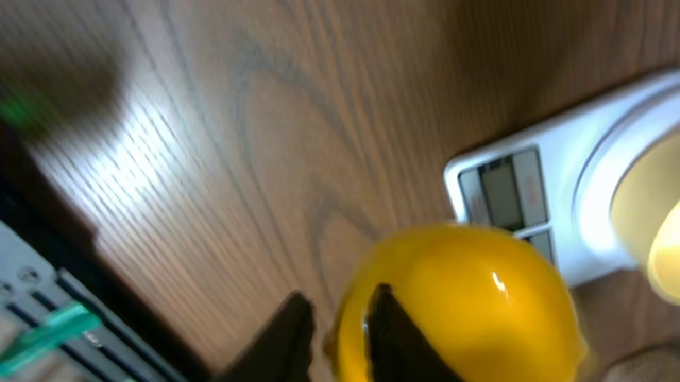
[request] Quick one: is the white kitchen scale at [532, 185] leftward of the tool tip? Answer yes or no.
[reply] No
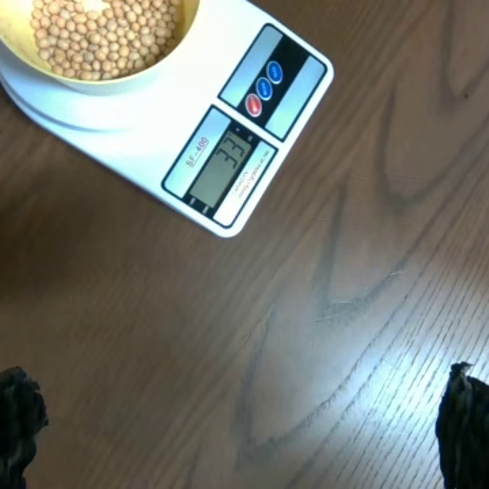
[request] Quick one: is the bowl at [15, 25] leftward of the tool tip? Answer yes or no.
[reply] Yes
